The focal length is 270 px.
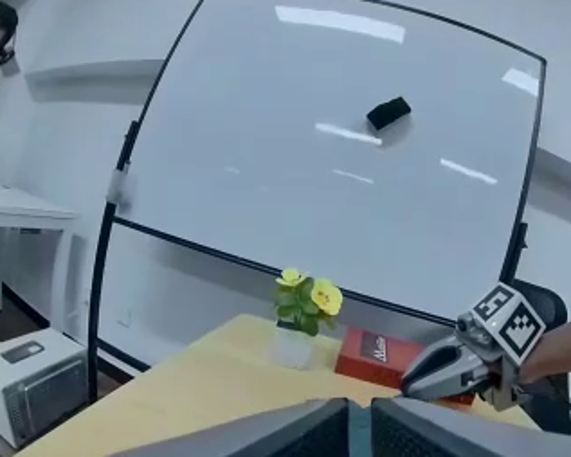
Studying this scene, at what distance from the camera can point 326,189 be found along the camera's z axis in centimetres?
70.5

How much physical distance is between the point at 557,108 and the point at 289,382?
48.40 inches

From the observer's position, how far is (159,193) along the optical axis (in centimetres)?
85.6

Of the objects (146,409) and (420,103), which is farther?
(420,103)

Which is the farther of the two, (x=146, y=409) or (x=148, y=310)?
(x=148, y=310)

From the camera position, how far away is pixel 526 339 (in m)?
0.222

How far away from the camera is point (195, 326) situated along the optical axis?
1.145 meters

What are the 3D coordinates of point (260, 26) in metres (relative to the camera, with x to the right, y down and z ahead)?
(-0.114, -0.656, 0.823)

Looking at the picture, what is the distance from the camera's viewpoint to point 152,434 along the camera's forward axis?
221 millimetres

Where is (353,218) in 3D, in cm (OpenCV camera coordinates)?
(17.1, -2.7, 67.8)

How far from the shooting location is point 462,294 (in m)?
0.583

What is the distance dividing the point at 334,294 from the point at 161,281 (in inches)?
40.23

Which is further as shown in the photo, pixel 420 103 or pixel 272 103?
pixel 272 103

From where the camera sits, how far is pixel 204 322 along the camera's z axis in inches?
44.62

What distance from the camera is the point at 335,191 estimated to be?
0.698 m

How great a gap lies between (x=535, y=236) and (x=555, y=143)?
0.371 meters

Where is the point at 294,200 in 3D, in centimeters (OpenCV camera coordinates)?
(2.2, -7.3, 72.7)

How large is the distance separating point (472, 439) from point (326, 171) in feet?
2.283

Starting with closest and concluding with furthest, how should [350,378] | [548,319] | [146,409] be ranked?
[146,409] < [350,378] < [548,319]

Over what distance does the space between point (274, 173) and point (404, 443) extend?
72.0 centimetres

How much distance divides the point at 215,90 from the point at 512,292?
0.915 m

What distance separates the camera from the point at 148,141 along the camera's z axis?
2.920ft

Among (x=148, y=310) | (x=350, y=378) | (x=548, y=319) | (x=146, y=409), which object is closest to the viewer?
(x=146, y=409)
